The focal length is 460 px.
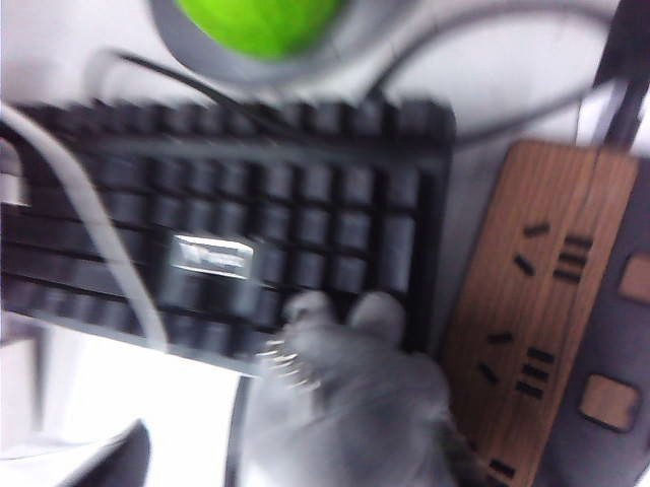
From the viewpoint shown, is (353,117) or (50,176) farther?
(50,176)

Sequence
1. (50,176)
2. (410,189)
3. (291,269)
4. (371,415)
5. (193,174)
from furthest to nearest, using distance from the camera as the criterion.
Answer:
(50,176) → (193,174) → (291,269) → (410,189) → (371,415)

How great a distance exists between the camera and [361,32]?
0.230 meters

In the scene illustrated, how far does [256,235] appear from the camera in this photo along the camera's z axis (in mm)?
219

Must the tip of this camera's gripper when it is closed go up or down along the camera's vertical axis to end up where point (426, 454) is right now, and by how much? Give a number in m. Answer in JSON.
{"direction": "down", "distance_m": 0.024}

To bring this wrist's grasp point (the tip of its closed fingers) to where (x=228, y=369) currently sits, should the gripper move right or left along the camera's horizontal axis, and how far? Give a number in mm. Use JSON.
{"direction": "left", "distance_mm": 42}

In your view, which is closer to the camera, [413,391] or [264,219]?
[413,391]

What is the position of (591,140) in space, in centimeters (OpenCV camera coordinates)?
(10.7, -4.2, 19.0)

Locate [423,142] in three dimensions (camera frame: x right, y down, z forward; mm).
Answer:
(38, -41, 189)

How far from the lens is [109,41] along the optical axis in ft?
1.039

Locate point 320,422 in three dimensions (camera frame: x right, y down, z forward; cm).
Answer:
(-0.3, 5.0, 12.9)

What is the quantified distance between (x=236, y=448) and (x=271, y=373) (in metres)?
0.125

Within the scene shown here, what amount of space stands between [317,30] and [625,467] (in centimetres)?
20.7

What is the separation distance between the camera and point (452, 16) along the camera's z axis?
22.3 cm

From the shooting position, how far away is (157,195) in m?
0.238

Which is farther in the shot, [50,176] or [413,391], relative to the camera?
[50,176]

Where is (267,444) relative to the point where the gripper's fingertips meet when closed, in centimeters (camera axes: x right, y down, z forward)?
(-0.9, 2.2, 3.9)

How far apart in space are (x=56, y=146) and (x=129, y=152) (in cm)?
5.6

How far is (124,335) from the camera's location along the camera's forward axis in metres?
0.244

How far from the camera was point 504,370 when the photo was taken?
0.168m

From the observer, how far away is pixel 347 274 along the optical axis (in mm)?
192

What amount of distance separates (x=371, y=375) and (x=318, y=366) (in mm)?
16

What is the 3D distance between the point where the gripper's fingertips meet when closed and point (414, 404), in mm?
54

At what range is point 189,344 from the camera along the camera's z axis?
8.70 inches

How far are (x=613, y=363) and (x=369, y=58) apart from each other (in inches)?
6.89

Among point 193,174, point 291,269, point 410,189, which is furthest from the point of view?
point 193,174

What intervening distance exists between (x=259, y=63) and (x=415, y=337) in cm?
16.7
